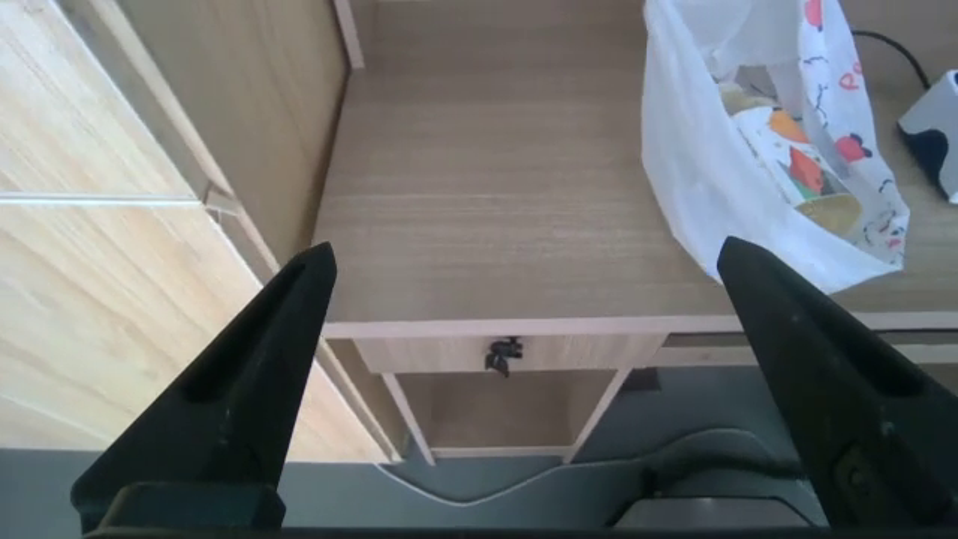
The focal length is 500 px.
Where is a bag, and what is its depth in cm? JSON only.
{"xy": [773, 45], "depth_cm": 48.9}
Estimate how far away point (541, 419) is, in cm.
95.1
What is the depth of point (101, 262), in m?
0.382
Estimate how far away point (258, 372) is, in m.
0.087
